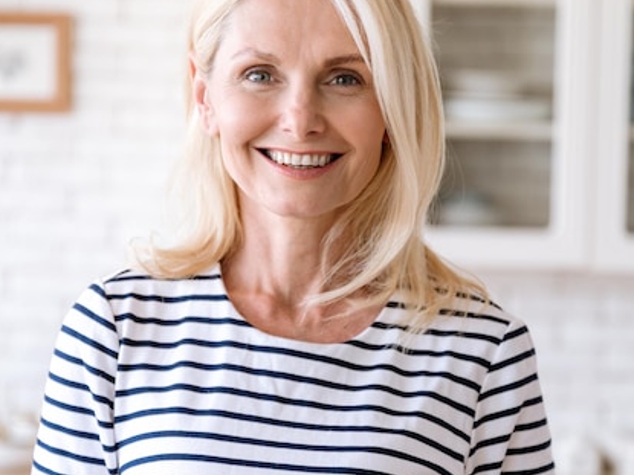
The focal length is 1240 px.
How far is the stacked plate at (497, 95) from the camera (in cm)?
289.5
